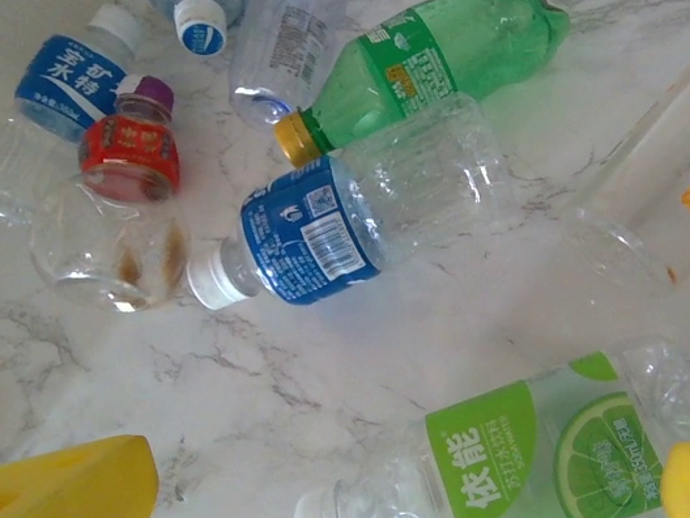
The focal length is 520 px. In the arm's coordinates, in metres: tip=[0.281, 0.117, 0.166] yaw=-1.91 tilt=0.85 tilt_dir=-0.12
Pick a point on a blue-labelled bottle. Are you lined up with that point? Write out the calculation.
Blue-labelled bottle: at (64, 92)
Where the gripper would land, going straight down: (476, 473)
Offset right in the image ≈ -0.234 m
Offset up in the image ≈ 0.210 m
Image right, in the arm's axes = (cos(yaw), sin(yaw)) = (cos(-1.91), sin(-1.91)) = (-0.333, -0.943)
Image up, in the arm's axes = (-sin(yaw), cos(yaw)) = (0.943, -0.333)
Move = offset right × image right + offset up × image up = -0.234 × (-0.333, -0.943) + 0.210 × (0.943, -0.333) = (0.276, 0.151) m
Target = tip + move = (0.281, 0.117) + (0.276, 0.151) = (0.557, 0.268) m
Length of the move = √(0.276² + 0.151²) = 0.315 m
Lined up (within 0.02 m)? 0.315 ≥ 0.02, so no
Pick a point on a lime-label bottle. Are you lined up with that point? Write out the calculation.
Lime-label bottle: at (553, 455)
Where the gripper would land, going straight down: (476, 473)
Offset right in the image ≈ 0.026 m
Offset up in the image ≈ 0.006 m
Image right, in the arm's axes = (cos(yaw), sin(yaw)) = (cos(-1.91), sin(-1.91)) = (-0.333, -0.943)
Image up, in the arm's axes = (-sin(yaw), cos(yaw)) = (0.943, -0.333)
Move = offset right × image right + offset up × image up = 0.026 × (-0.333, -0.943) + 0.006 × (0.943, -0.333) = (-0.003, -0.027) m
Target = tip + move = (0.281, 0.117) + (-0.003, -0.027) = (0.278, 0.090) m
Length of the move = √((-0.003)² + (-0.027)²) = 0.027 m
Lined up (within 0.02 m)? 0.027 ≥ 0.02, so no
